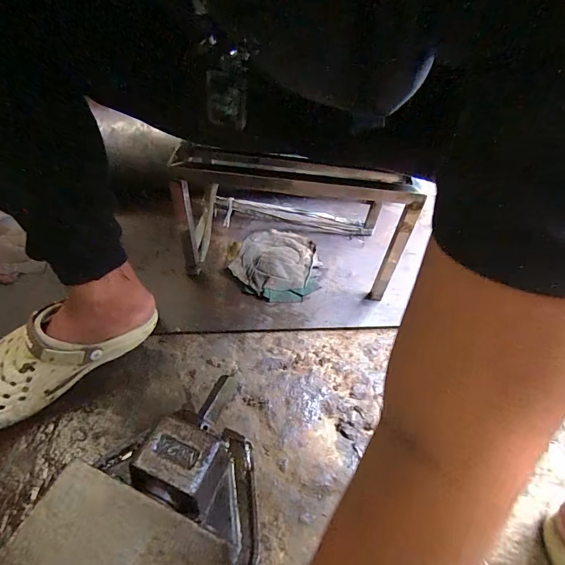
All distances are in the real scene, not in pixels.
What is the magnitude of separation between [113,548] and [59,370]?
239mm

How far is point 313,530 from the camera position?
41.5 centimetres

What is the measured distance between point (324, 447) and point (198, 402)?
18.1cm

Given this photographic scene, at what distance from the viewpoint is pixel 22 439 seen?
0.463 metres

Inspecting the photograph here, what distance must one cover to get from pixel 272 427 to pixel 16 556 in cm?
28.4

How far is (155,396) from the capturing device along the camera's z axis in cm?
50.6

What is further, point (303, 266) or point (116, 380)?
point (303, 266)

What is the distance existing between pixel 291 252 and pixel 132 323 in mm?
318

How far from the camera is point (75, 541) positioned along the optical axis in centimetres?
29.9

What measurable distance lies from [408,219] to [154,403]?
438 mm

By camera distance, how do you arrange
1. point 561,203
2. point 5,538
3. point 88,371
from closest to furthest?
point 561,203 < point 5,538 < point 88,371

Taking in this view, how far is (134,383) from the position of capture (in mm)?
517

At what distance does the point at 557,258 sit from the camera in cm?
14.0

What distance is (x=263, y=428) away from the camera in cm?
49.1

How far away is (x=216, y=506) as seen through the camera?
0.377 metres

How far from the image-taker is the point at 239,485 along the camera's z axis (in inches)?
16.15

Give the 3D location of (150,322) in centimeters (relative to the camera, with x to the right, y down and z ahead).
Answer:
(-20.0, 6.1, 55.1)

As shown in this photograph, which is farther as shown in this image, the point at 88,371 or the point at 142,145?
the point at 142,145

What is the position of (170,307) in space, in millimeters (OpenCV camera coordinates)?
(-188, 42, 611)

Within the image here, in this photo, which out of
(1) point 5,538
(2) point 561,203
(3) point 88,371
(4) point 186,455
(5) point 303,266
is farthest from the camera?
(5) point 303,266

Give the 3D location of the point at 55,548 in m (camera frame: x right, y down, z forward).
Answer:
(-0.185, 0.216, 0.295)

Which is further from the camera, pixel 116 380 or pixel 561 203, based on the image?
pixel 116 380

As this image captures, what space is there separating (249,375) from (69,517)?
27.3cm
